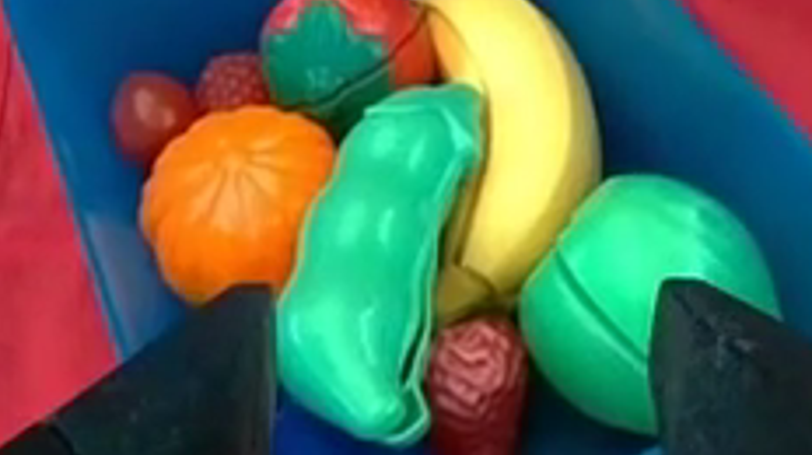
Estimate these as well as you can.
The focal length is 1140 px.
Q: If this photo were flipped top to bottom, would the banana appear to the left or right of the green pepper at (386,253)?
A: Right.
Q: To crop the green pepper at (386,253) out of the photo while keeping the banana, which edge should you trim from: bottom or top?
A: Bottom.
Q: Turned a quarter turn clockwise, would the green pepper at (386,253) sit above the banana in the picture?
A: Yes.
